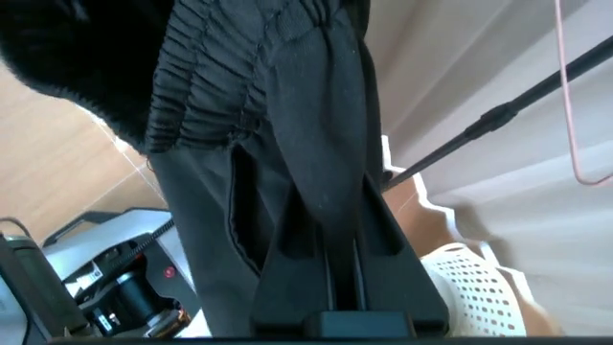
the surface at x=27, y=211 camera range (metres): 1.06
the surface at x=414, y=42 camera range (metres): 0.87
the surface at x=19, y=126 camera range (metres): 1.14
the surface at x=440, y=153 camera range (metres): 0.67
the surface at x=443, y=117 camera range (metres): 0.98
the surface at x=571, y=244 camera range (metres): 0.88
